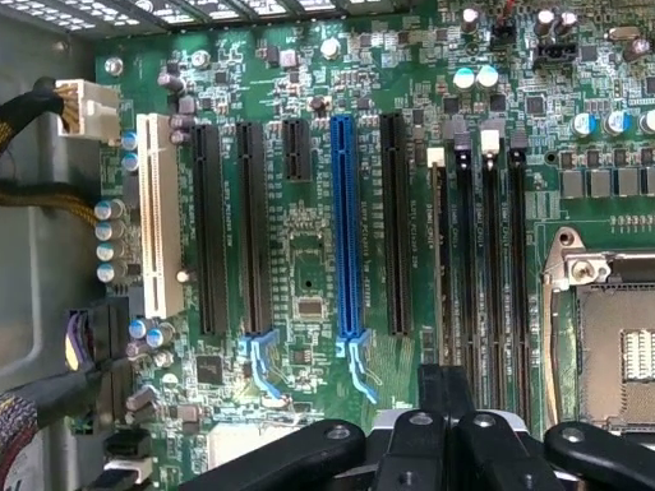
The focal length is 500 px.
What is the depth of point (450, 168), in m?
0.206
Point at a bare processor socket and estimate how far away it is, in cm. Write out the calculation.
Pixel: (646, 352)
Edges: (644, 285), (644, 427)
Span in the image = 427 - 285 = 142 px
Physical span ≈ 5.7 cm
Distance = focal length × physical span / span in the image = 500 × 5.7 / 142 = 20.1 cm
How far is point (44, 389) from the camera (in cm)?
16.0
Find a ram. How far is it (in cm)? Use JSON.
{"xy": [438, 262], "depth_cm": 20.6}
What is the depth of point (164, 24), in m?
0.214
